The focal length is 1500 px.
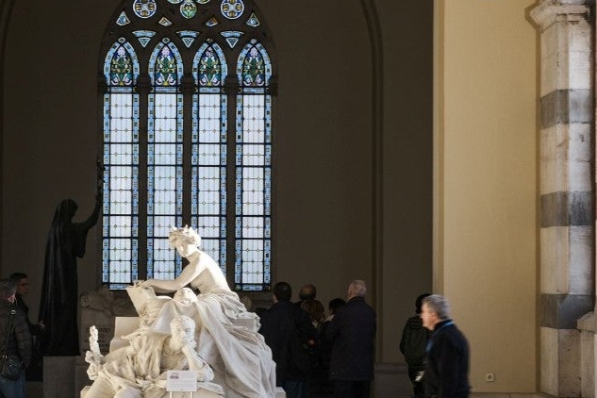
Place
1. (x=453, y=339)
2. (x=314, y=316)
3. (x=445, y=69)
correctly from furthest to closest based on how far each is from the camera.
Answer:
(x=314, y=316)
(x=445, y=69)
(x=453, y=339)

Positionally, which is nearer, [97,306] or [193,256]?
[193,256]

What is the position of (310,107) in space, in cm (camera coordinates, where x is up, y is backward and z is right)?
(127, -2092, 17)

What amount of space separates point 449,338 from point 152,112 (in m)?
12.2

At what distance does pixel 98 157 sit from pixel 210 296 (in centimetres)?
985

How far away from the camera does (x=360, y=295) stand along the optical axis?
44.6 feet

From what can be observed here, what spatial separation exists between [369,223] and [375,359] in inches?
78.5

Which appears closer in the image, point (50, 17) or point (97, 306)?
point (97, 306)

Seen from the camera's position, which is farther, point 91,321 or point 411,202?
point 411,202

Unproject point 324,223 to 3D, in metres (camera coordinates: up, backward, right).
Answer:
(-0.33, -20.76, 0.36)

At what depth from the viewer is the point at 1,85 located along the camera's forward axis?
2048 cm

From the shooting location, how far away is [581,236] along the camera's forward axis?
511 inches

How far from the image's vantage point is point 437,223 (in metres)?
13.8

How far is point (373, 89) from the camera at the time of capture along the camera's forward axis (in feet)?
67.6

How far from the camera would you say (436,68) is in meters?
14.0

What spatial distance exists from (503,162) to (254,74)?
8183 mm

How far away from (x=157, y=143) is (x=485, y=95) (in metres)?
8.36

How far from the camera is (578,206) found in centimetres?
1298

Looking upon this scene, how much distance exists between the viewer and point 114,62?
835 inches

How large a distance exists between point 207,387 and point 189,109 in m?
11.0

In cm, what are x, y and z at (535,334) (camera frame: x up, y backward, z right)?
(-121, -1363, 211)

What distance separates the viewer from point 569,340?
1298 centimetres

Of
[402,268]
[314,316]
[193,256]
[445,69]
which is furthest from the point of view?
[402,268]
